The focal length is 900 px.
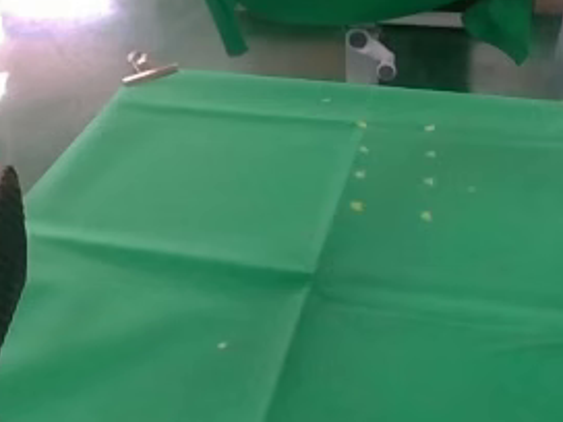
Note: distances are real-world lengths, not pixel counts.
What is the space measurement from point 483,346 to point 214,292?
0.753 ft

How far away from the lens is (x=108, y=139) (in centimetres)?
95.8

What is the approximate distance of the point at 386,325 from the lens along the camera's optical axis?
76.7cm

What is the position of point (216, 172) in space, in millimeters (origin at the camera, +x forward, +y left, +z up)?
(920, 67, 40)

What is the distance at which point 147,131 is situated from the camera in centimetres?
97.1

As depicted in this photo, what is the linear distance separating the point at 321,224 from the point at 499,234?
0.168m

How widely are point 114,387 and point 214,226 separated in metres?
0.205

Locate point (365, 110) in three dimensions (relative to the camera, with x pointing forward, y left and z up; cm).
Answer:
(102.2, -9.4, 11.5)

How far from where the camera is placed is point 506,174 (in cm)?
93.8

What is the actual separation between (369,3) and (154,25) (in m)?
1.340

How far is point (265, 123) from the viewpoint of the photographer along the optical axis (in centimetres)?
99.4

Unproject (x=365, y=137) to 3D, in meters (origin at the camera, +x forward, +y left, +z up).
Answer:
(0.978, -0.090, 0.081)

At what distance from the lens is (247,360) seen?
28.86 inches

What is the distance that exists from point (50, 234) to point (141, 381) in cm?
19.9

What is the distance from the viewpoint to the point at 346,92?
1.053 m

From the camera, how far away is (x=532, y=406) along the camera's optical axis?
0.702 metres

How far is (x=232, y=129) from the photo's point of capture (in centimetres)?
98.2

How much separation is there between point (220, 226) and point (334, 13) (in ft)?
2.284
